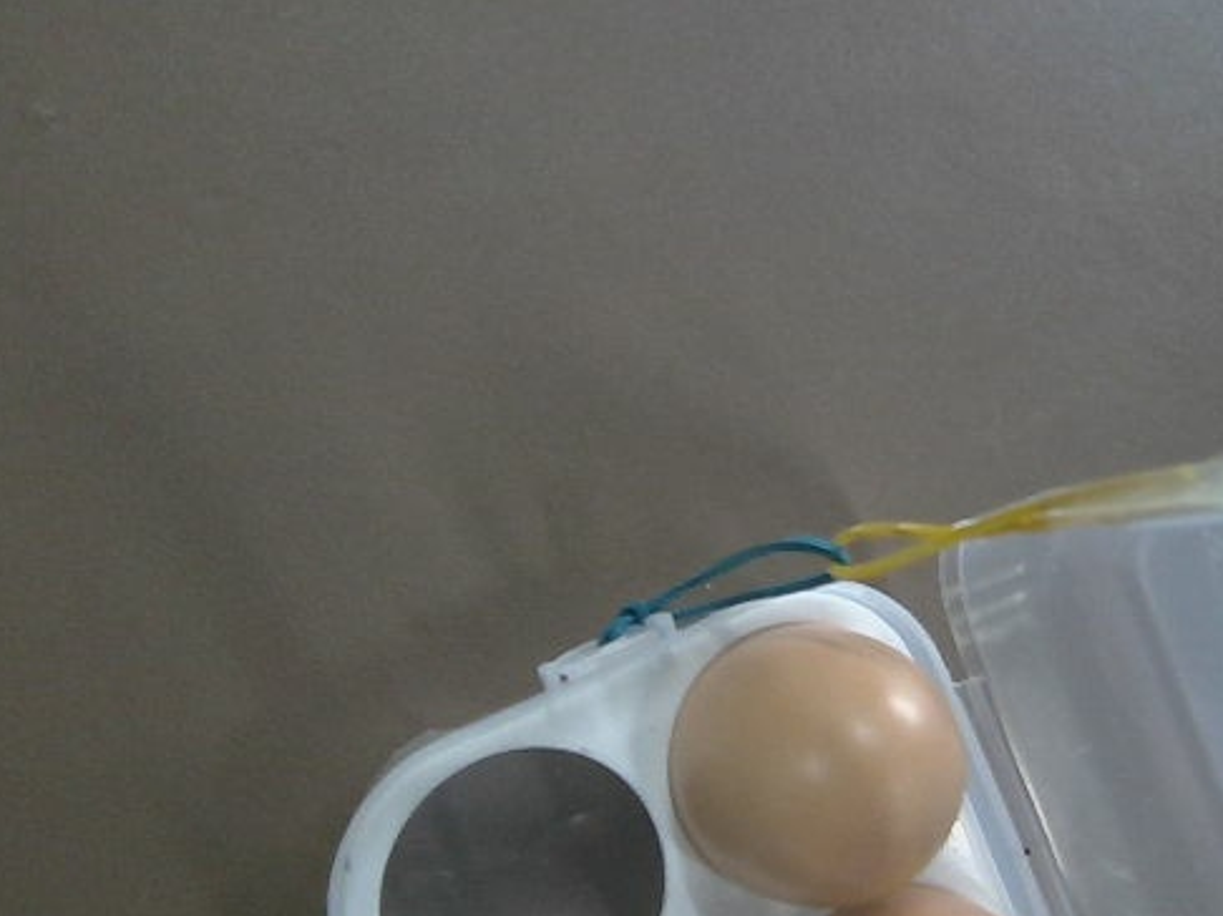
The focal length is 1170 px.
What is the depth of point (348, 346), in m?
0.20
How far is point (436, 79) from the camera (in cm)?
20.9
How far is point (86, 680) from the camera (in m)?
0.18
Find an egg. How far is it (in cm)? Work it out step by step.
Pixel: (819, 768)
Opposite edges: (670, 765), (965, 765)
Span in pixels = 965 - 670 = 295 px
Physical span ≈ 4.3 cm
Distance = focal length * physical span / span in pixels = 1170 * 4.3 / 295 = 17.1 cm
